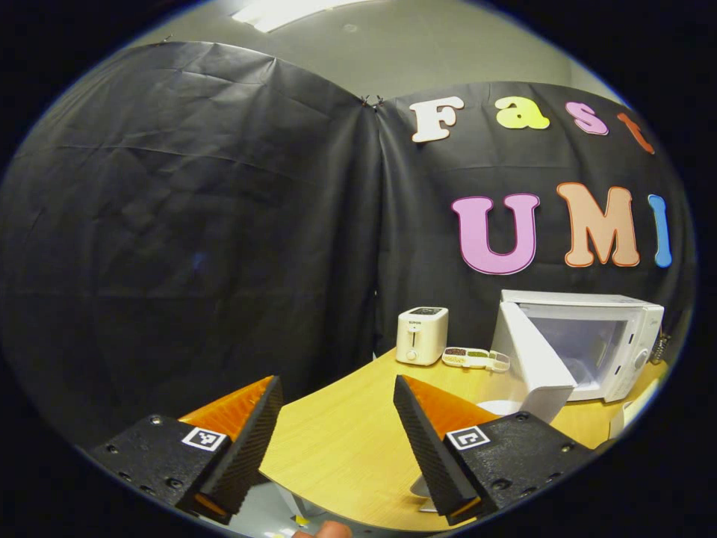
Measure the straight-line distance from the white toaster located at x=421, y=335 to the surface at x=286, y=117.

Close to 87.7 cm.

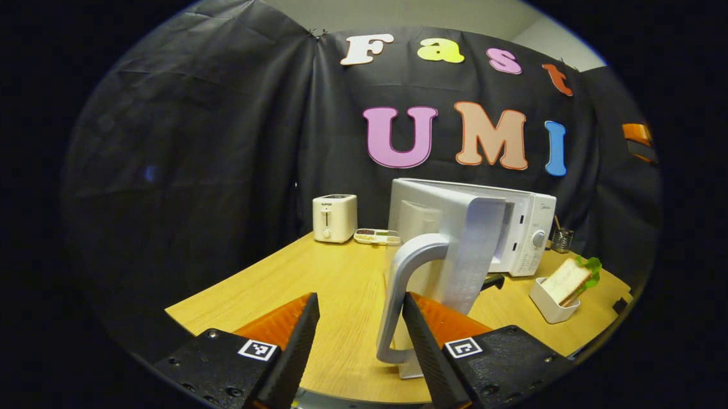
Measure the straight-line distance from the swung-open microwave door located at x=454, y=241 to the surface at x=216, y=199.

Close to 63.3 cm.

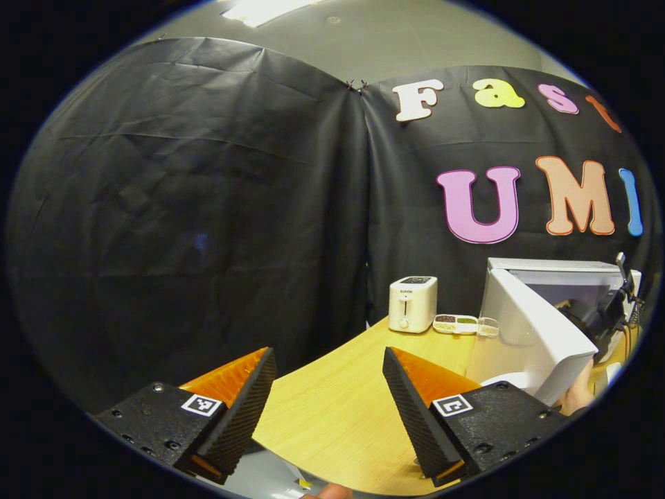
Measure the straight-line distance from the white toaster located at x=412, y=304 to the small divided dish located at x=458, y=324.

Close to 19.6 cm.

